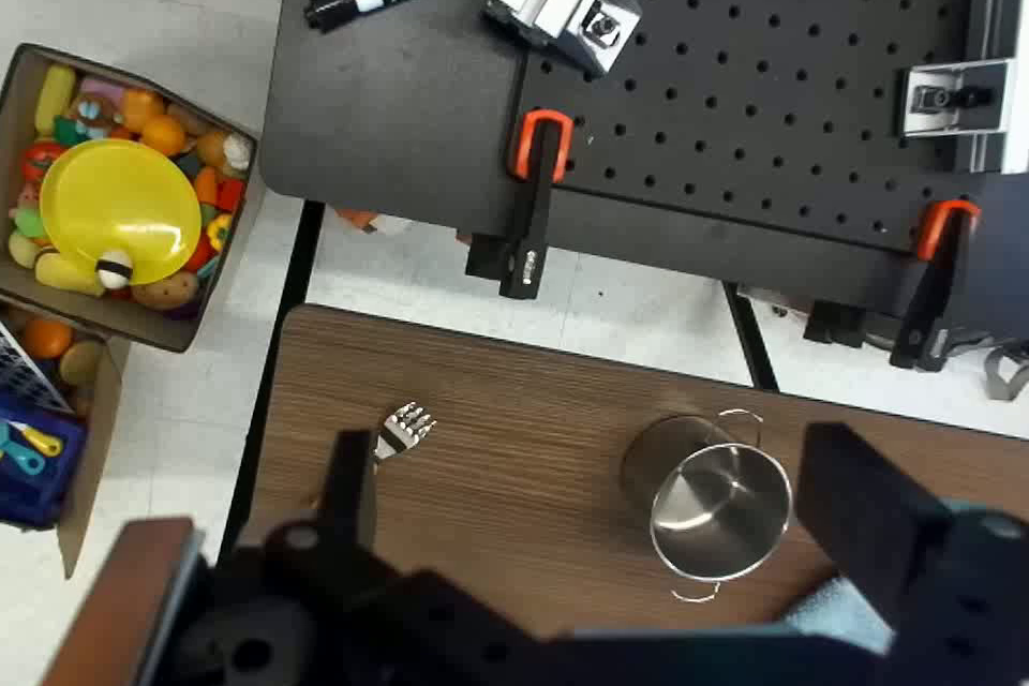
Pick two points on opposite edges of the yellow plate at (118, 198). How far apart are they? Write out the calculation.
Physical span ≈ 14.8 cm
Edge pixels: (108, 250), (141, 144)
Apparent span = √((141 − 108)² + (250 − 144)²) = 111 px
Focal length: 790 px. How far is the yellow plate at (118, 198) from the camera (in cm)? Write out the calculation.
Distance from the camera = focal length × physical span ÷ apparent span = 790 × 14.8 ÷ 111 = 105.3 cm
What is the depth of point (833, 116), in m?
0.484
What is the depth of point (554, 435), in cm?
56.4
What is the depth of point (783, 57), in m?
0.473
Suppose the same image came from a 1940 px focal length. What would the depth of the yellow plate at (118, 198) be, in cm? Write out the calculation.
Distance from the camera = focal length × physical span ÷ apparent span = 1940 × 14.8 ÷ 111 = 258.7 cm
